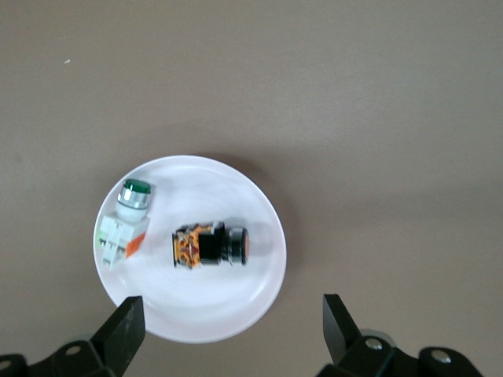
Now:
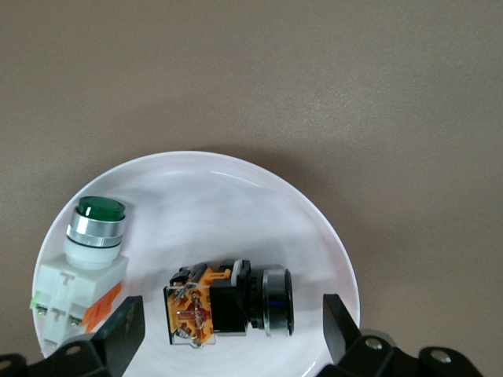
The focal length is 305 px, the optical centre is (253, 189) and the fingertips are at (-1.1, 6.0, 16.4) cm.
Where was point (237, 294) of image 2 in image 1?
[213, 239]
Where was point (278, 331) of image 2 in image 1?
[237, 263]
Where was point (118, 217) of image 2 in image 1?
[147, 192]
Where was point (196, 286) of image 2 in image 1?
[191, 233]
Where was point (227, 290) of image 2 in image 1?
[208, 236]
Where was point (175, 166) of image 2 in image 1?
[182, 163]
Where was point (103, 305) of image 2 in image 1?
[135, 244]
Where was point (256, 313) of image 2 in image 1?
[224, 250]
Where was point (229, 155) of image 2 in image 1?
[214, 159]
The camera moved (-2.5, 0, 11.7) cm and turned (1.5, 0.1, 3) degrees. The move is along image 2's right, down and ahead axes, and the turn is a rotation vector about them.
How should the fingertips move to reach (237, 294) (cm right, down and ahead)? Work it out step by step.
Same point in image 1: (213, 239)
Lens distortion: small
With the camera's turn undone = (213, 239) rotated by (-1.5, -0.1, -3) degrees = (215, 249)
Disparity in y = 249 - 294 = -45 px
Pixels from centre = 249 - 189 = 60 px
Depth = (focal length × move down - pixels from centre × move ahead) / disparity = (305 × 0 - 60 × 11.7) / (-45) = (0 - 702) / (-45) = -702 / (-45) = 15.6 cm
Right of the camera = (x - centre x) × depth / focal length = (237 - 253) × 15.6 / 305 = -0.8 cm
Down from the camera = (y - centre y) × depth / focal length = (294 - 189) × 15.6 / 305 = 5.4 cm
From the fingertips = (right, down, depth) - fingertips = (-0.8, 5.4, 15.6) - (-1.1, 6.0, 16.4) = (0.3, -0.6, -0.8) cm
Between the fingers? yes
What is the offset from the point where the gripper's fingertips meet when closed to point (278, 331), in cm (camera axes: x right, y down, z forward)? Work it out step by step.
Same point in image 1: (237, 263)
Lens distortion: small
With the camera's turn undone = (237, 263) rotated by (-1.5, -0.1, -3) degrees = (240, 272)
Disparity in y = 272 - 331 = -59 px
Pixels from centre = 272 - 189 = 83 px
Depth = (focal length × move down - pixels from centre × move ahead) / disparity = (305 × 0 - 83 × 11.7) / (-59) = (0 - 971.1) / (-59) = -971.1 / (-59) = 16.5 cm
Right of the camera = (x - centre x) × depth / focal length = (278 - 253) × 16.5 / 305 = 1.4 cm
Down from the camera = (y - centre y) × depth / focal length = (331 - 189) × 16.5 / 305 = 7.7 cm
From the fingertips = (right, down, depth) - fingertips = (1.4, 7.7, 16.5) - (-1.1, 6.0, 16.4) = (2.5, 1.7, 0.1) cm
Between the fingers? no
